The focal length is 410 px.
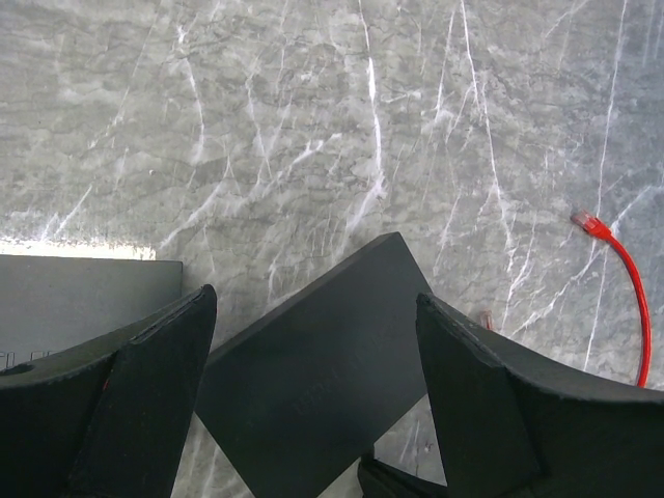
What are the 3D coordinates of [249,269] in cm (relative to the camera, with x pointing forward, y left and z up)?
(24.8, 4.9, -1.1)

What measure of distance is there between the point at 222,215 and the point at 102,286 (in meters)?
0.076

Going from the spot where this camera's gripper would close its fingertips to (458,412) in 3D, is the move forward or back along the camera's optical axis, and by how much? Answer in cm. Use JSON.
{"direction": "back", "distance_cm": 4.7}

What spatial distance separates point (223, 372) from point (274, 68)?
0.630 ft

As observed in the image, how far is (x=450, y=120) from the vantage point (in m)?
0.321

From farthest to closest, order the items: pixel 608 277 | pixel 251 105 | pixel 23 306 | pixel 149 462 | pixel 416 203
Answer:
pixel 608 277 > pixel 416 203 > pixel 251 105 > pixel 23 306 > pixel 149 462

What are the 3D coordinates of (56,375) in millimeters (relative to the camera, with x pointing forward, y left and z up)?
(71, 49, -22)

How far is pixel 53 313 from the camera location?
20.5cm

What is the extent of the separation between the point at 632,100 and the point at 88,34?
0.493 metres

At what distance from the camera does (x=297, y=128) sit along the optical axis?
26.8 centimetres

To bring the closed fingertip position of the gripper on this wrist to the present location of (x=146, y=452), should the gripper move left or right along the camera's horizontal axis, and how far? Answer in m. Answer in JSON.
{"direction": "left", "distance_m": 0.038}

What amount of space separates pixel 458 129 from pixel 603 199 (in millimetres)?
181

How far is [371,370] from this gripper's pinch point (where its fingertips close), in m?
0.115

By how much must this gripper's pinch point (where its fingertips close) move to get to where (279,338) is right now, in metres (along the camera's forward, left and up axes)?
(0.076, 0.022, -0.031)

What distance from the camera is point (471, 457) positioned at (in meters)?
0.092

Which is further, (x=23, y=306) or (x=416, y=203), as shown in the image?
(x=416, y=203)

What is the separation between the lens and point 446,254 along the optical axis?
308 millimetres

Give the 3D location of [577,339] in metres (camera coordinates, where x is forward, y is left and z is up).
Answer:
(0.359, -0.220, -0.079)

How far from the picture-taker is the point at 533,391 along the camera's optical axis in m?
0.065

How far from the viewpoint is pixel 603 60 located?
406 millimetres

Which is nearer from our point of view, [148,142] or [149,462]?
[149,462]

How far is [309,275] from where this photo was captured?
0.264m

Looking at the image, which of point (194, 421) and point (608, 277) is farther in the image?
point (608, 277)

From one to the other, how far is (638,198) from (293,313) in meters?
0.392

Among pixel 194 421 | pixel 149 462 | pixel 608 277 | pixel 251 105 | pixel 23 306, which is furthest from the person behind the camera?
pixel 608 277

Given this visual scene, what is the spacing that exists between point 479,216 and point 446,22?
0.160 meters

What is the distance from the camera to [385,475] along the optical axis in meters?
0.244
